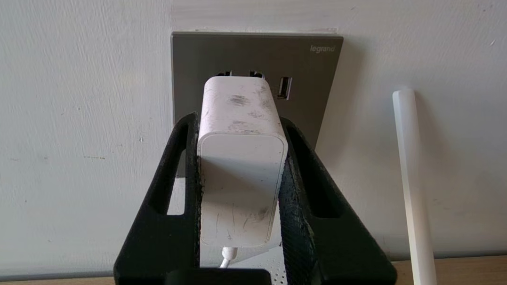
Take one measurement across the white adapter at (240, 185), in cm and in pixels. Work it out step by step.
Real size: about 7.2 cm
Opposite edges: (237, 247), (246, 76)
Apparent size = sqrt((246 - 237)^2 + (247 - 76)^2) = 171 px
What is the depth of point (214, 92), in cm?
12.3
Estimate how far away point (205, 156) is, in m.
0.101
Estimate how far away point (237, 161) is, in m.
0.102
